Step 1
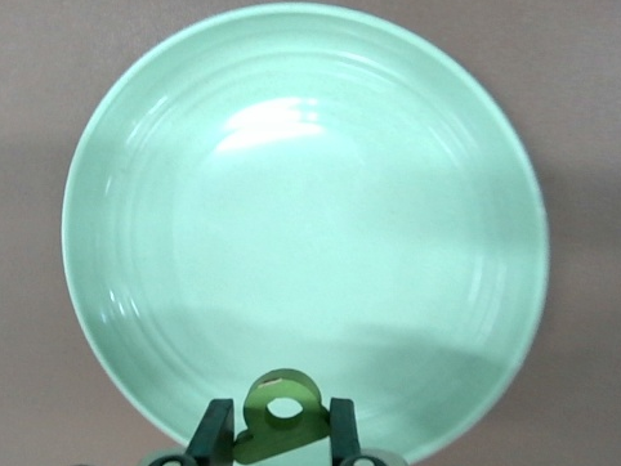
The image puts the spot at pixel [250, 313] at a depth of twenty-three centimetres.
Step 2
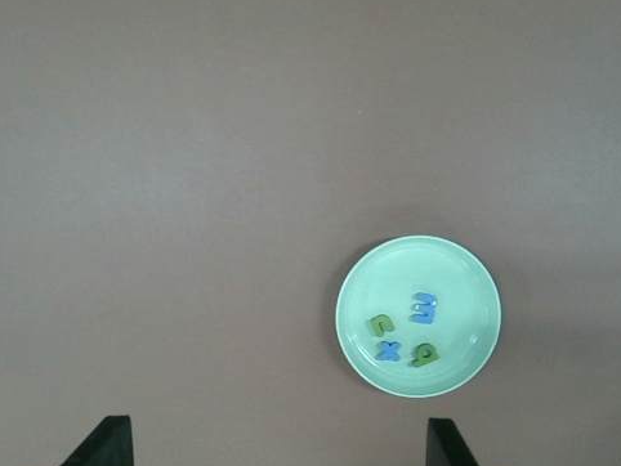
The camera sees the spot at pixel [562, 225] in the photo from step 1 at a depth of twenty-one centimetres.
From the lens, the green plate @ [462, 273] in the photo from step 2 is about sixty-two centimetres away.
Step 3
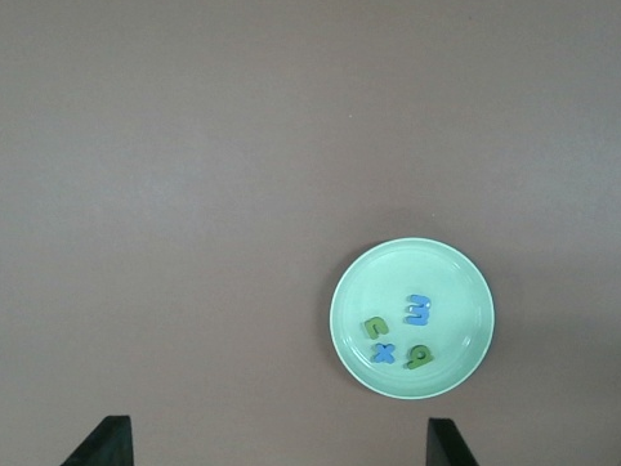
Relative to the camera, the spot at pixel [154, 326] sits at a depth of sixty-three centimetres.
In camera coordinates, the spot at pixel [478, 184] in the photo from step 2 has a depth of sixty-two centimetres.
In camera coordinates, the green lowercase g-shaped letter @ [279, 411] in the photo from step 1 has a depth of sixteen centimetres.
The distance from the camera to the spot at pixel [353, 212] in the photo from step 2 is sixty-two centimetres.
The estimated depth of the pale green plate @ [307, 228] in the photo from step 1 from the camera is twenty-two centimetres.
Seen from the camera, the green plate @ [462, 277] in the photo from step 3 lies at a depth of sixty-two centimetres.
